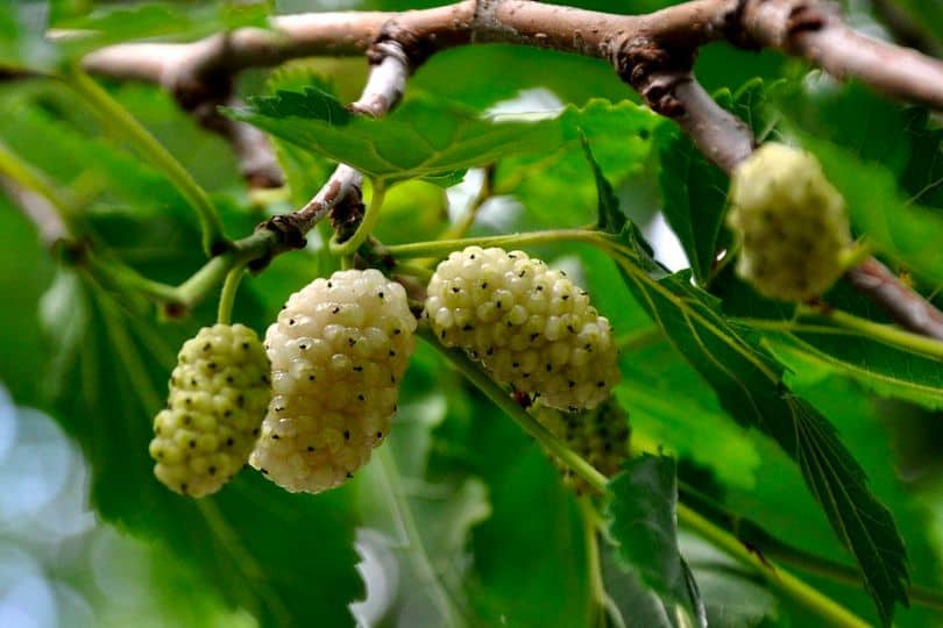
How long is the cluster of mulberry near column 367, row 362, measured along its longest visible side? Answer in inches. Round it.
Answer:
2
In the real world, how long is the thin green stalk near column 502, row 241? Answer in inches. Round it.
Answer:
1
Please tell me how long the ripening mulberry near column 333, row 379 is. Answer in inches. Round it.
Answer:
1
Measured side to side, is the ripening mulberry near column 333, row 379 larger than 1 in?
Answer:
nope
